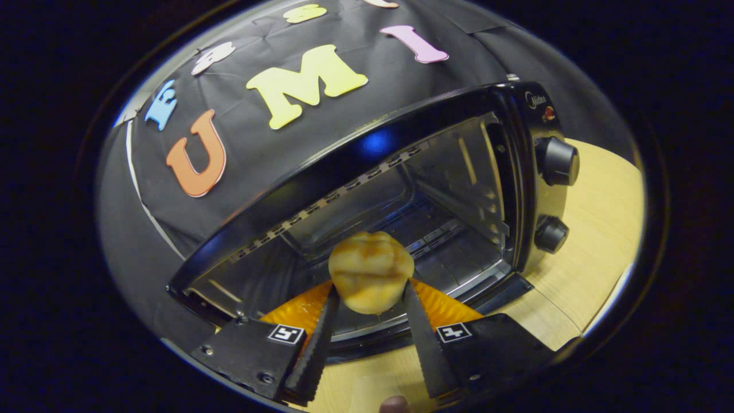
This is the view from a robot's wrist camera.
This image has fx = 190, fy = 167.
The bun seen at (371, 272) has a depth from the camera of 11.8 centimeters.
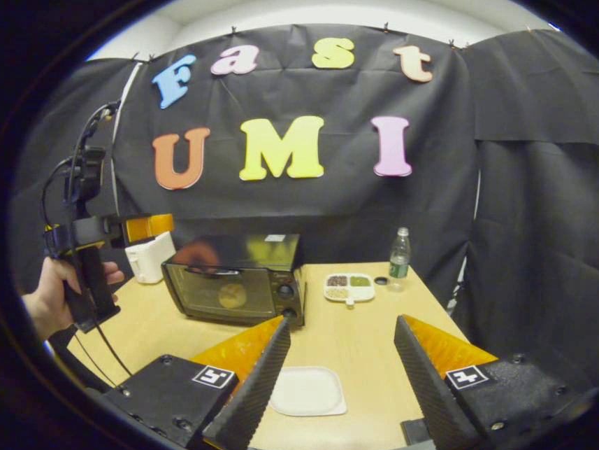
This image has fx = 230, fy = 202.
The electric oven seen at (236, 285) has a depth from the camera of 47.3 centimeters.
